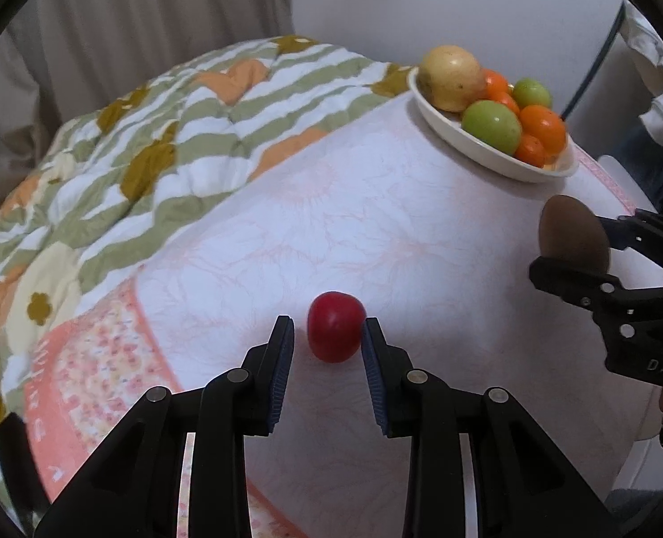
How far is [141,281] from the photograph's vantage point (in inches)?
6.22

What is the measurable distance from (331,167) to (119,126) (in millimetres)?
784

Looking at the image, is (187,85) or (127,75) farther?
(127,75)

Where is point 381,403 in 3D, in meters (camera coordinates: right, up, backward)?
(0.015, -0.040, -0.073)

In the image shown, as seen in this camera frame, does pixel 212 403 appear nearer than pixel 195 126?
Yes

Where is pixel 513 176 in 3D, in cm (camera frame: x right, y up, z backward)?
(15.2, 7.5, -18.4)

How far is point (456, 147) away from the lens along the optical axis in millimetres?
198

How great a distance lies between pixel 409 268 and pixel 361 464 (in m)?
0.116

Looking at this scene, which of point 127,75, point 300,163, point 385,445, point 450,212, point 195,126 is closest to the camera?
point 385,445

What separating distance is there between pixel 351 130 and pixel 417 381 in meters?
0.231

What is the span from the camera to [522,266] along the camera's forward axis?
16.3 centimetres

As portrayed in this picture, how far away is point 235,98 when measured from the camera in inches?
22.05

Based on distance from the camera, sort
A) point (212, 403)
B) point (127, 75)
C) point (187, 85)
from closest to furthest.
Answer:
point (212, 403), point (187, 85), point (127, 75)

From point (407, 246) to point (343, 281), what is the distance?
4.8 cm

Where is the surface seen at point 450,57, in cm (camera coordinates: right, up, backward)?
(10.9, 19.0, -17.5)

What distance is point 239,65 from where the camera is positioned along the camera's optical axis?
599mm

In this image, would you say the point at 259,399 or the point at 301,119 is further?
the point at 301,119

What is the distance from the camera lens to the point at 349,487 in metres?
0.108

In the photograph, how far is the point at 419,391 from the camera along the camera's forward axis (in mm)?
71

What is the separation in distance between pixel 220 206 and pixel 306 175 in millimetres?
71

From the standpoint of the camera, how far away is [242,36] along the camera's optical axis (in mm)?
897

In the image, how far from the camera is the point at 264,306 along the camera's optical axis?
15.2 cm

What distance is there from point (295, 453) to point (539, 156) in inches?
11.21
